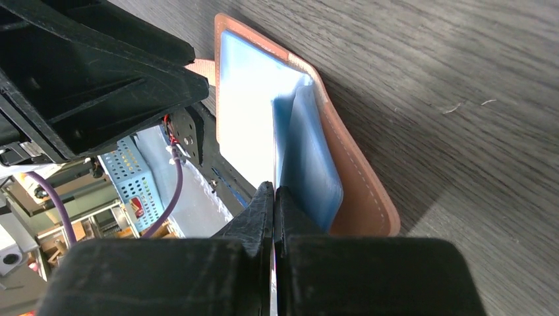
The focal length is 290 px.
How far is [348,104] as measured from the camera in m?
0.128

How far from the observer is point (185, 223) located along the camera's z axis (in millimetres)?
587

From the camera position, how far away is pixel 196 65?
0.217m

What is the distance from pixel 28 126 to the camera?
12.8 cm

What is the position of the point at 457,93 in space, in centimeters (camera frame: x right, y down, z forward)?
(5.6, -2.1, 9.0)

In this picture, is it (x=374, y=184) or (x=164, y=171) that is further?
(x=164, y=171)

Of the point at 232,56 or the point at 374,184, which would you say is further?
the point at 232,56

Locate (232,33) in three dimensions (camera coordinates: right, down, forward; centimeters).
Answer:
(-2.8, -7.3, 16.5)

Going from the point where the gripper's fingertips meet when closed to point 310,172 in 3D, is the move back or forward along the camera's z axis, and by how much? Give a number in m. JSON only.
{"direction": "back", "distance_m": 0.039}

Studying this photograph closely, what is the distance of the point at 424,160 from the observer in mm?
109

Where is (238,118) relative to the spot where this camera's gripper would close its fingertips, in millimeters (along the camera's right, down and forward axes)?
(-25, -44, 41)

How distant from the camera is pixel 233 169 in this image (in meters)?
0.270

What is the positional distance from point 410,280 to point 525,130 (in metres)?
0.077

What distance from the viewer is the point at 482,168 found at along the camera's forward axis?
93mm

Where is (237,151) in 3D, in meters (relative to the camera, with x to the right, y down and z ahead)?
(-0.031, -0.006, 0.205)

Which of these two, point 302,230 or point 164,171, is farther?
point 164,171

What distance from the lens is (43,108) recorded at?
0.422ft

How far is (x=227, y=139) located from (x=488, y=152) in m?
0.160

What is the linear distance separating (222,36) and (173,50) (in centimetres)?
4.5

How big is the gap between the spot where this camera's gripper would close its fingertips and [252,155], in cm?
4.8

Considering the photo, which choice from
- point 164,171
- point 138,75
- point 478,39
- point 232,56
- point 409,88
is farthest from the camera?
point 164,171

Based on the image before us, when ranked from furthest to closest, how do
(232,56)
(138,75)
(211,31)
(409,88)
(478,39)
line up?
(211,31), (232,56), (138,75), (409,88), (478,39)

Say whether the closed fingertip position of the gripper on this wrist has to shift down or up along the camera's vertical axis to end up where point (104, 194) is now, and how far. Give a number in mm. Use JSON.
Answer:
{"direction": "down", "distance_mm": 511}

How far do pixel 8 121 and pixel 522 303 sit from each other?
227mm

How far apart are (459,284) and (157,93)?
162 millimetres

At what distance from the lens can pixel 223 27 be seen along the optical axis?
172mm

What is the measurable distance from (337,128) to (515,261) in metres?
0.078
